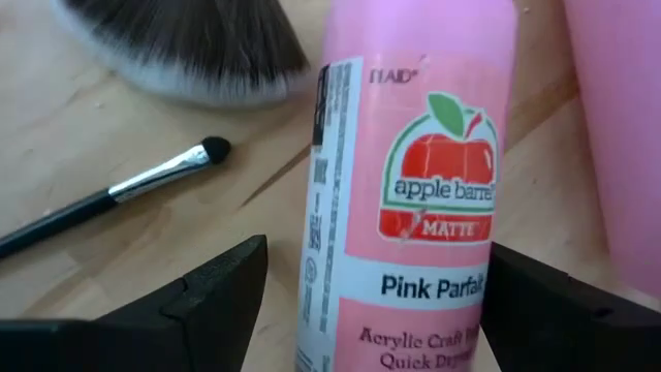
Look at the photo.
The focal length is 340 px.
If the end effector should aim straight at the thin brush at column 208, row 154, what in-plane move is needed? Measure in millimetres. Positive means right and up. (-49, +30)
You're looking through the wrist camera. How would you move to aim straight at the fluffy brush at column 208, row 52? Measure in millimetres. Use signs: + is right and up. (-46, +60)
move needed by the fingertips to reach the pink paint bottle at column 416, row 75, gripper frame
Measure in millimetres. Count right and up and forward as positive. (+7, +54, -26)
